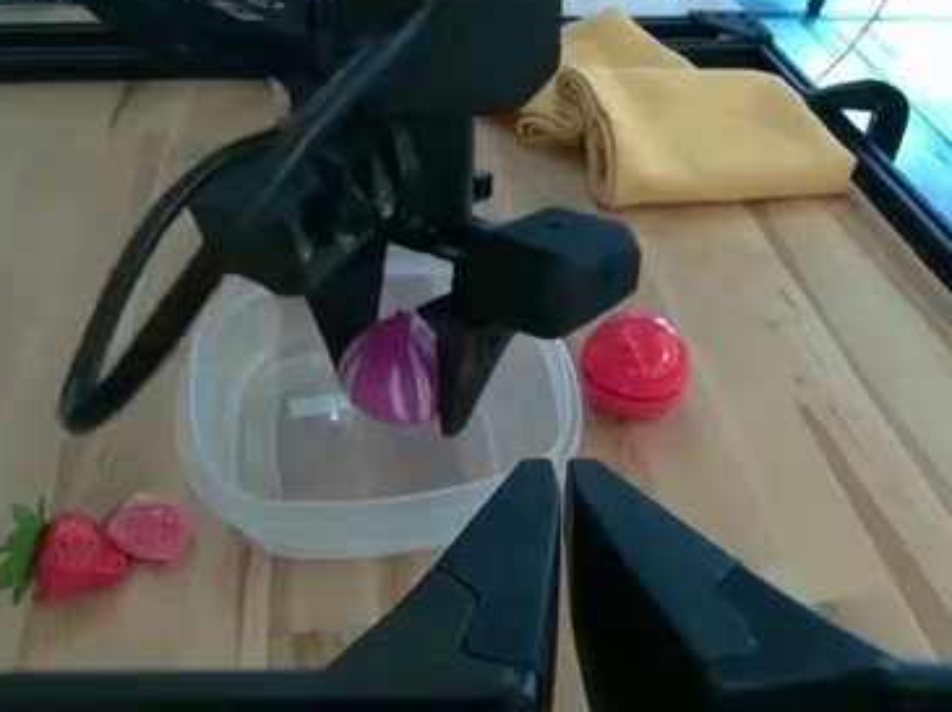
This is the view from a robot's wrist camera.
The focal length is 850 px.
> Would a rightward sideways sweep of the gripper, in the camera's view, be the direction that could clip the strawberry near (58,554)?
no
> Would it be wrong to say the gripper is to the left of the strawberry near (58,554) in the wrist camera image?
yes
